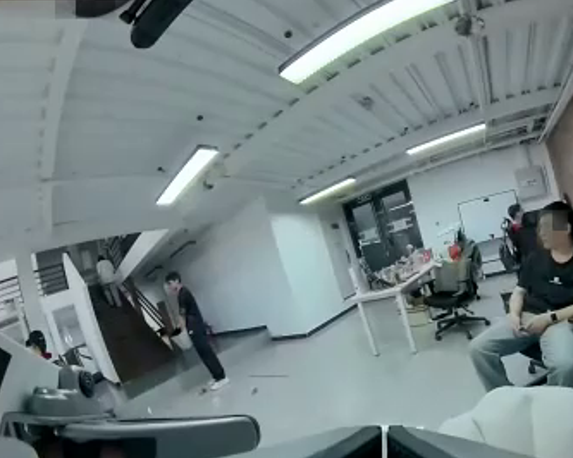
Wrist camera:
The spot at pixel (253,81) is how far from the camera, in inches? around 94.9 inches
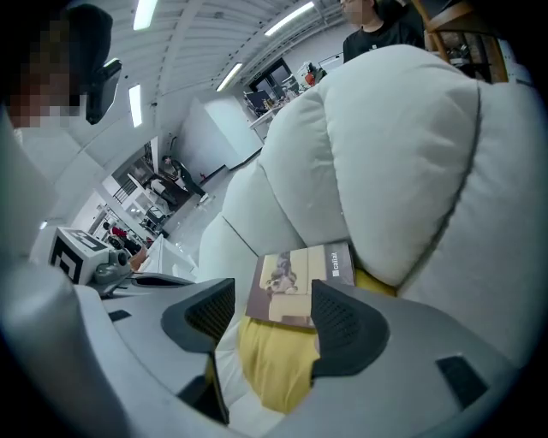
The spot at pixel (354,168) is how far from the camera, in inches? around 6.0 inches
